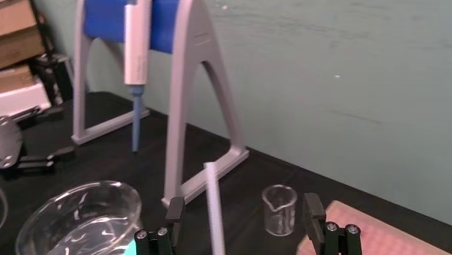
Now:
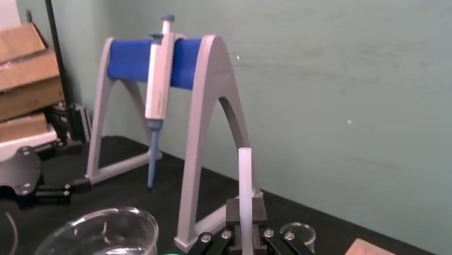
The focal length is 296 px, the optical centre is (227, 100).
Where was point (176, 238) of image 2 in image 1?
[163, 199]
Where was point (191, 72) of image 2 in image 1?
[171, 35]
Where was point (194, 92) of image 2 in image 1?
[175, 57]
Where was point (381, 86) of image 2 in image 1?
[371, 41]
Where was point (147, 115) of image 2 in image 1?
[126, 81]
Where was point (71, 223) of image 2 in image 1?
[54, 199]
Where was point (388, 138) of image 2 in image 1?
[373, 93]
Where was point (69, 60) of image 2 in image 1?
[47, 8]
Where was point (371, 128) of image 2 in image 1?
[358, 83]
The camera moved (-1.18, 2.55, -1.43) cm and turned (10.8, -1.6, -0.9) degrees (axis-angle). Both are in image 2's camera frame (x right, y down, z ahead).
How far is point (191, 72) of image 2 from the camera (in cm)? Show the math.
Match in image 1: (171, 35)
Lens distortion: small
Without the rotation = (171, 35) rotated by (-10.8, 1.6, 0.9) degrees = (181, 91)
Parallax in y = 91 - 72 = 19 px
Pixels from centre = 91 - 100 = -9 px
Depth = (focal length * move down - pixels from centre * move ahead) / parallax = (296 * 2.55 - (-9) * (-1.43)) / 19 = (754.8 - 12.87) / 19 = 741.93 / 19 = 39.0 cm
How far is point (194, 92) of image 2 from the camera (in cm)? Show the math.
Match in image 1: (175, 57)
Lens distortion: small
Without the rotation = (175, 57) rotated by (-10.8, 1.6, 0.9) degrees = (184, 112)
Parallax in y = 112 - 92 = 20 px
Pixels from centre = 112 - 100 = 12 px
Depth = (focal length * move down - pixels from centre * move ahead) / parallax = (296 * 2.55 - 12 * (-1.43)) / 20 = (754.8 - (-17.16)) / 20 = 771.96 / 20 = 38.6 cm
